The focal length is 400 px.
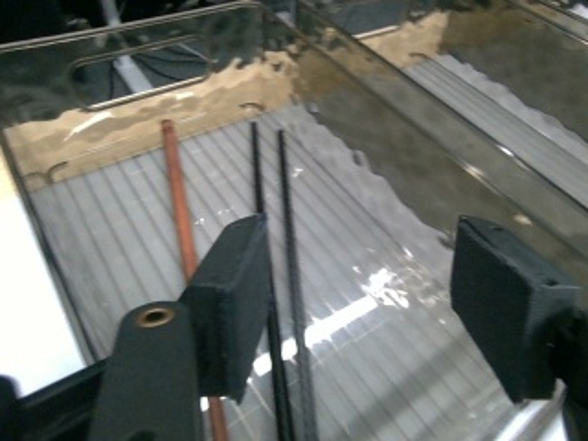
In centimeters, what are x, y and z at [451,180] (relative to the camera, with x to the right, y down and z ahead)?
(7.2, -1.8, 17.8)

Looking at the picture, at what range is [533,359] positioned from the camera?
2.73 inches

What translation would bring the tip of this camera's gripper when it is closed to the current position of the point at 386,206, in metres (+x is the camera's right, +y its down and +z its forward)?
(0.035, -0.015, 0.115)

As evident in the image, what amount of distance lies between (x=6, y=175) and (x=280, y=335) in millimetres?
198

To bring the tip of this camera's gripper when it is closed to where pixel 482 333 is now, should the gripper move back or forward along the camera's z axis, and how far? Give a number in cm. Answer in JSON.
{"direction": "back", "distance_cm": 2.8}

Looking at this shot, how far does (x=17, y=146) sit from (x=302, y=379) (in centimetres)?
16.5

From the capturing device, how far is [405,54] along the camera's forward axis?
0.362 meters

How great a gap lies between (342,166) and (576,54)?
193 mm

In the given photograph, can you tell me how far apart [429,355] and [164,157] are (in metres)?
0.198

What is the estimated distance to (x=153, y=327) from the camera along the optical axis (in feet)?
0.224

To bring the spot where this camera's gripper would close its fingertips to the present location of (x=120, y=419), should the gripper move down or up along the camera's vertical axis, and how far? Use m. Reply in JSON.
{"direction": "down", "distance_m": 0.017}

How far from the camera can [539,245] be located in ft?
0.492

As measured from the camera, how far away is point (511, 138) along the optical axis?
297mm

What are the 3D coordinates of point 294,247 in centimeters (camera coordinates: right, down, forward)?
(0.1, 1.5, 22.5)

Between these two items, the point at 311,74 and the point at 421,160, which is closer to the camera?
the point at 421,160

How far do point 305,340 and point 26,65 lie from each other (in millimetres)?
196

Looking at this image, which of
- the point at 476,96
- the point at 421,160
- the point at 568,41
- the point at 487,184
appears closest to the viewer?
the point at 487,184

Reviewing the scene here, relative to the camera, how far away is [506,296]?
75 millimetres

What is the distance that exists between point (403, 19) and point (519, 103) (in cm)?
12.3

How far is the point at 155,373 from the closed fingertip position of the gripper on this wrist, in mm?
68

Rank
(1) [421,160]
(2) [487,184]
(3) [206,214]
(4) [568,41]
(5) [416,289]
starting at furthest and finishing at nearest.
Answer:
1. (4) [568,41]
2. (3) [206,214]
3. (5) [416,289]
4. (1) [421,160]
5. (2) [487,184]

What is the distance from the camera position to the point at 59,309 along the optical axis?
7.82 inches

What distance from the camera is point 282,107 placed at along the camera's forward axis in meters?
0.287

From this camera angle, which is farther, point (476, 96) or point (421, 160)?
point (476, 96)

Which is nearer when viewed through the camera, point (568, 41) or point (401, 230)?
point (401, 230)

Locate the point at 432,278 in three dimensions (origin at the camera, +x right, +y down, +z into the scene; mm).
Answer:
(77, 32, 214)

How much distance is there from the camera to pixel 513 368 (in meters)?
0.073
